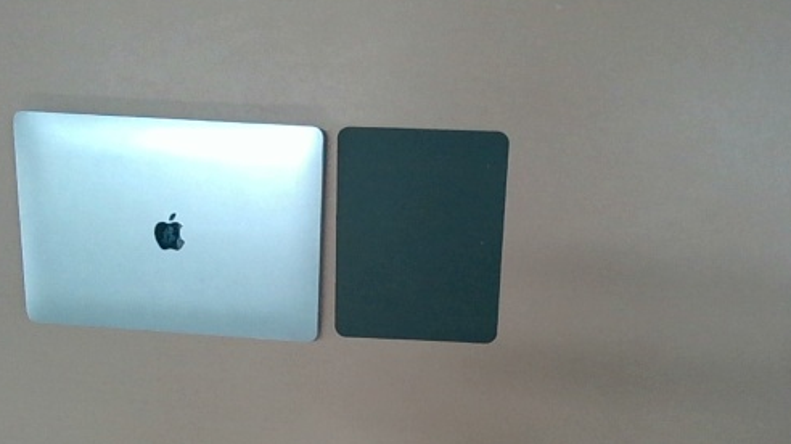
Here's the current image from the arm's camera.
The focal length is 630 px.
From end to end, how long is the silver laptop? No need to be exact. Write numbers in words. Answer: three hundred six millimetres
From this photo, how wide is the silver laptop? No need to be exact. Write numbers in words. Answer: two hundred ten millimetres
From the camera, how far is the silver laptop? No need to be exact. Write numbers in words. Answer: six hundred twelve millimetres
